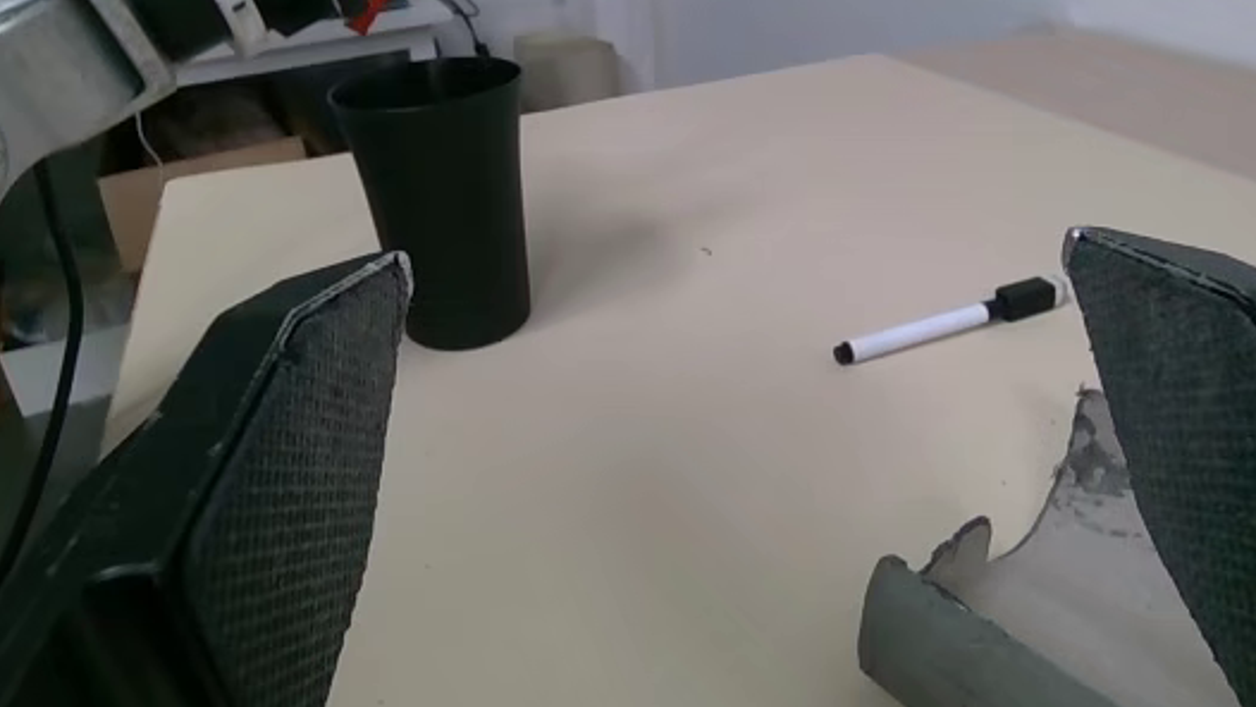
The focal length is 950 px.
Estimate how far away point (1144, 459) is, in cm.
8.7
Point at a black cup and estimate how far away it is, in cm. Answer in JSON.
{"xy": [450, 232], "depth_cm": 37.2}
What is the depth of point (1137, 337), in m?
0.088
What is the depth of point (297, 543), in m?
0.069
